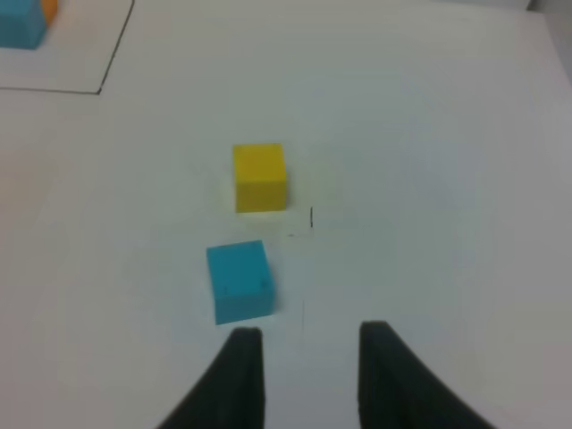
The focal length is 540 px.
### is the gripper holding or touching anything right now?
no, nothing

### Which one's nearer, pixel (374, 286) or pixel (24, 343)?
Pixel (24, 343)

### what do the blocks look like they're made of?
they look like smooth painted wood or plastic, though it's hard to say which.

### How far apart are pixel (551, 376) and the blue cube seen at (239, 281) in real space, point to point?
About 0.23 m

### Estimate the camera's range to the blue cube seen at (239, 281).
About 0.36 m

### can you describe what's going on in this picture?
two dark, blurry gripper fingers point in from the bottom edge over a pale, mostly bare surface. a yellow block and a blue block sit near the middle, and part of another blue block and something orange show in the top left corner. there are also a few thin dark lines on the surface.

